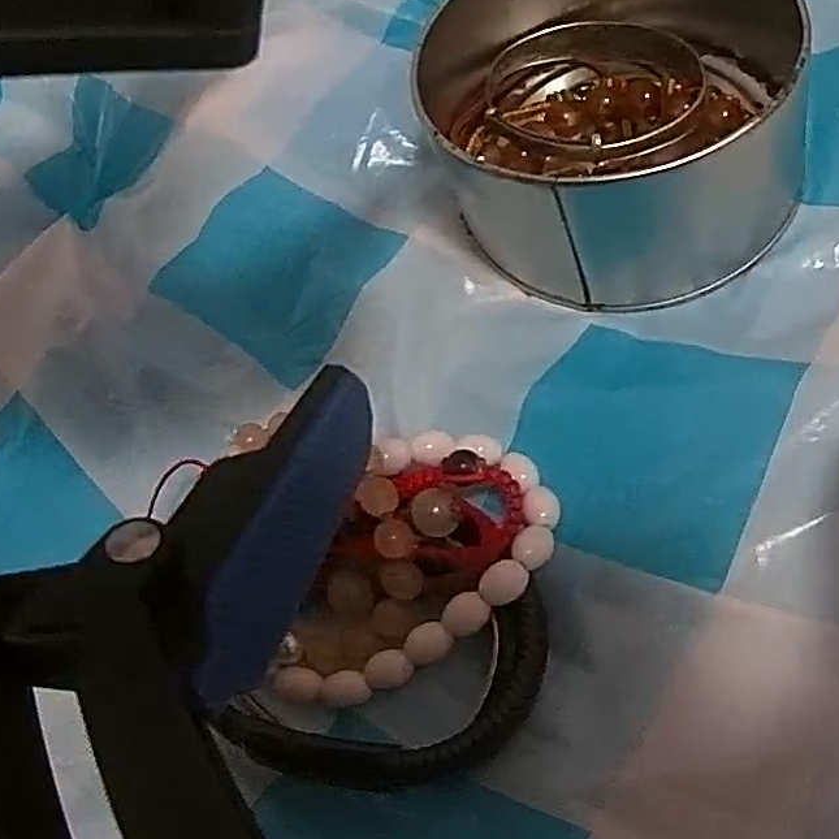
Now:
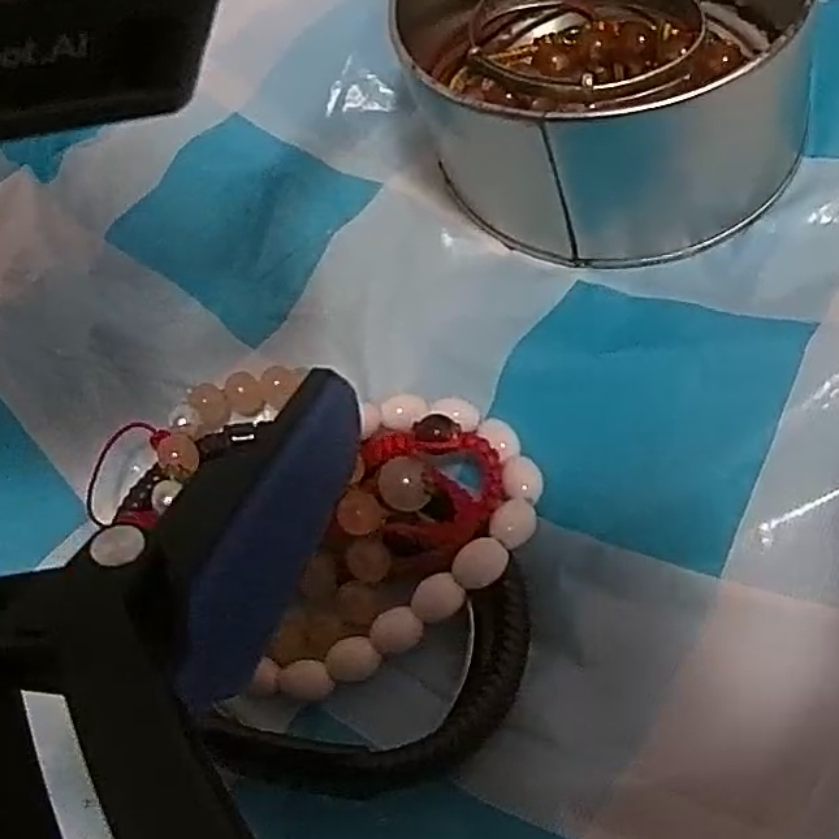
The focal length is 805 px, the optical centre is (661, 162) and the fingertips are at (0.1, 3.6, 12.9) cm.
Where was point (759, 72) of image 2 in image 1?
[756, 129]
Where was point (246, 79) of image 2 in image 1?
[277, 134]
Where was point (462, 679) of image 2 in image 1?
[487, 686]
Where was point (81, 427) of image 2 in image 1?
[134, 465]
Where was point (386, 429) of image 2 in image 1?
[417, 464]
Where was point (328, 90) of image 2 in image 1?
[354, 145]
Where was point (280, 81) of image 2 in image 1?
[309, 136]
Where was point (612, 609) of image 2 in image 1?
[619, 623]
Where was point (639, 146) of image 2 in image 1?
[645, 200]
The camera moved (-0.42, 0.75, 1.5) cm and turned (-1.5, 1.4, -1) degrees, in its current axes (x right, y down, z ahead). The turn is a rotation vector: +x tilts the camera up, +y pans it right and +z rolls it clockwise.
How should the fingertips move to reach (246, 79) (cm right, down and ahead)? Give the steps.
In image 1: (277, 134)
Lens distortion: too large to triangulate
Estimated depth ~ 20.9 cm
Right of the camera ~ -12.0 cm
Down from the camera ~ -2.4 cm
Offset = (right, down, depth) - fingertips = (-12.0, -2.4, 20.9) - (0.1, 3.6, 12.9) = (-12.1, -6.0, 8.0) cm
Would closing now pinch that exact spot? no
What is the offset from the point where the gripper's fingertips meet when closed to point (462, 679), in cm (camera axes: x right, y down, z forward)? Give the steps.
In image 1: (487, 686)
Lens distortion: too large to triangulate
Estimated depth ~ 11.2 cm
Right of the camera ~ -3.4 cm
Down from the camera ~ 8.7 cm
Offset = (right, down, depth) - fingertips = (-3.4, 8.7, 11.2) - (0.1, 3.6, 12.9) = (-3.5, 5.1, -1.7) cm
Would closing now pinch that exact spot? no
